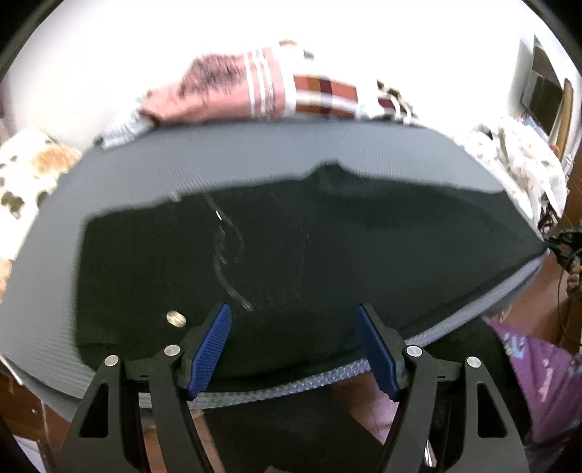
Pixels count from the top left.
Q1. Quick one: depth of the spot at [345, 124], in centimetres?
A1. 47.7 centimetres or so.

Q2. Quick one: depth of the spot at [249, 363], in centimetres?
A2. 13.7 centimetres or so.

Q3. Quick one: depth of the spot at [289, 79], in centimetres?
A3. 39.0 centimetres or so.

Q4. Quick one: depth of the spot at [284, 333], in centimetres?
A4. 15.5 centimetres or so.

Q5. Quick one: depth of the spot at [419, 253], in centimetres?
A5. 21.7 centimetres or so.

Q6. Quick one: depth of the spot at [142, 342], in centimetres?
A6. 11.7 centimetres or so.

